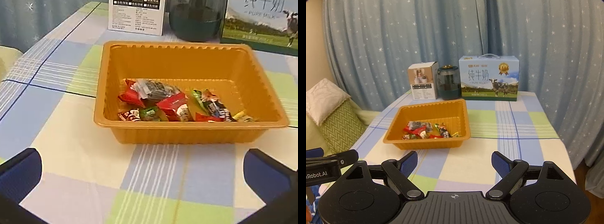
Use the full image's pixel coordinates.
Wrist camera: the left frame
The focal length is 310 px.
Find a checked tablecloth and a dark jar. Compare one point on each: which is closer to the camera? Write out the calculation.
Checked tablecloth: at (192, 186), depth: about 38.7 cm
Dark jar: at (196, 4), depth: about 68.6 cm
Depths: 38.7 < 68.6
Closer to the camera: checked tablecloth
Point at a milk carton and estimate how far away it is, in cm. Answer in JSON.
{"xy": [283, 8], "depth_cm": 64.8}
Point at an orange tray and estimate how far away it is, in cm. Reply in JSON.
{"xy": [238, 70], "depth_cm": 56.7}
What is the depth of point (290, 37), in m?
0.681
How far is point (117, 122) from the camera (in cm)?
39.4
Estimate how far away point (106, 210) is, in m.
0.350
